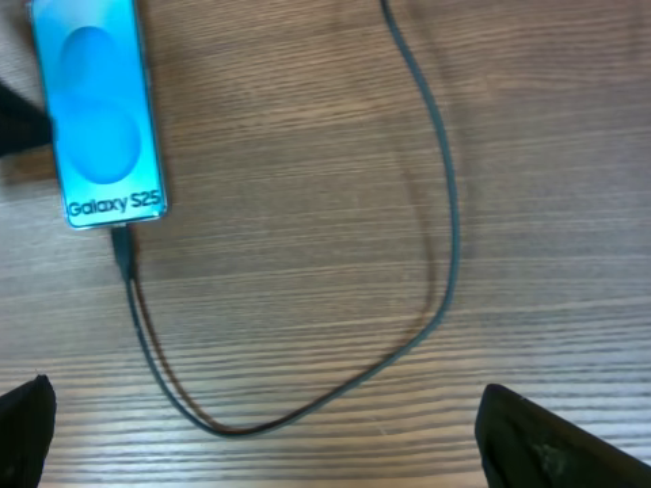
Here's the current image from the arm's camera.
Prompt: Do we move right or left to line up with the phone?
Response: To bring the tool in line with the phone, nudge it left.

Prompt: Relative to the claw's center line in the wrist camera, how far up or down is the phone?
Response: Aligning the fingers with the phone, as seen in the wrist camera, takes a vertical move of 7.8 centimeters up.

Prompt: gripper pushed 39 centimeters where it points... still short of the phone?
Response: no

